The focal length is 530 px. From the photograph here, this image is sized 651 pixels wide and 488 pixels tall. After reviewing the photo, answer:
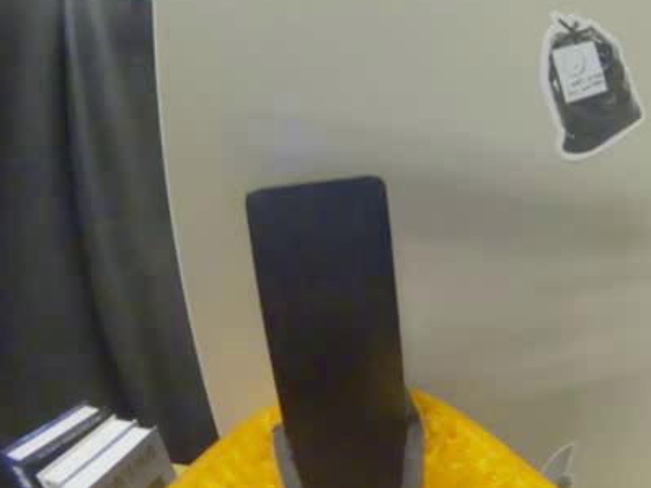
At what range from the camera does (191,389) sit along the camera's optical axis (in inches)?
33.76

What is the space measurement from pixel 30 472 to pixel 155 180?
21.12 inches

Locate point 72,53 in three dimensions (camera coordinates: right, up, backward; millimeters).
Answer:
(-450, 363, -803)

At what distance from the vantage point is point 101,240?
841 millimetres

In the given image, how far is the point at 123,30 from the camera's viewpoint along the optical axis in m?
0.786

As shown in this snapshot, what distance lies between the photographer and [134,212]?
82.4cm

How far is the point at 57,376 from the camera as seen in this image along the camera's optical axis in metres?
0.783

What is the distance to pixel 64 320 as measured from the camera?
807 millimetres

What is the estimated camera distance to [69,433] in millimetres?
509

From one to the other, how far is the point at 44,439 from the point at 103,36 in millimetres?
716

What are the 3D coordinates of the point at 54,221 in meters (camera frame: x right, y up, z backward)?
(-0.450, 0.031, -0.809)

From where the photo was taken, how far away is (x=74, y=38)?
2.636ft

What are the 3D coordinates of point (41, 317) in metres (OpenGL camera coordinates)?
(-0.456, -0.148, -0.772)

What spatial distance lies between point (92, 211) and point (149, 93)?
24.2 cm

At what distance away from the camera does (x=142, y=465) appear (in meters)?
0.517
